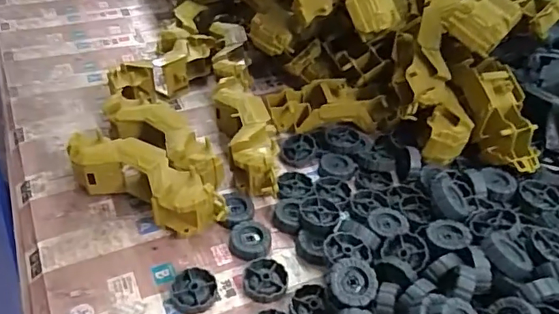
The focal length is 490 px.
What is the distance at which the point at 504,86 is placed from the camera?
55.4 centimetres

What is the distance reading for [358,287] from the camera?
40.1 cm

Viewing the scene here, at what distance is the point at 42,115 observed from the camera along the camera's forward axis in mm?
597

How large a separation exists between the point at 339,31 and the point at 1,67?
0.470m

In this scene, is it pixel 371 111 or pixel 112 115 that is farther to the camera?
pixel 371 111

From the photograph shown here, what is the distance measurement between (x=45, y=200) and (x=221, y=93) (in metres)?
0.224

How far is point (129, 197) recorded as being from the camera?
0.507 meters

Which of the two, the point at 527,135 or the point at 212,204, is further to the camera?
the point at 527,135

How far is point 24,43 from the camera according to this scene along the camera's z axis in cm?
72.6

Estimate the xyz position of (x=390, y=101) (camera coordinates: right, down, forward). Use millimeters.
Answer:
(132, -67, 594)

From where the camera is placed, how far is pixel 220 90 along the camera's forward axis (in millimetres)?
569

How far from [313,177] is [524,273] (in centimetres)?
23.0

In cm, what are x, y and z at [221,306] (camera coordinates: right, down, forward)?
(-4.9, 12.7, 41.8)

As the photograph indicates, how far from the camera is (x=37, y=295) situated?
16.46 inches

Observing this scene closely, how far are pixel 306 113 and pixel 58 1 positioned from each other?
21.49 inches

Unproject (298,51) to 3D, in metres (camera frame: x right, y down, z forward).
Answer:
(0.025, -0.136, 0.629)

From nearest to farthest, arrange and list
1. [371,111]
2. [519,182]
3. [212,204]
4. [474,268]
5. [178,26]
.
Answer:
[474,268]
[212,204]
[519,182]
[371,111]
[178,26]

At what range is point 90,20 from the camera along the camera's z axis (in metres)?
0.812

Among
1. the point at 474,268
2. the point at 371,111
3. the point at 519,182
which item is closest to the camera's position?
the point at 474,268

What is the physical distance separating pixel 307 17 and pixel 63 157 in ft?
1.037

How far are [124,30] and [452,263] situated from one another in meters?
0.618

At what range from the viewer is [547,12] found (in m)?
0.607

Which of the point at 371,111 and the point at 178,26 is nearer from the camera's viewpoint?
the point at 371,111
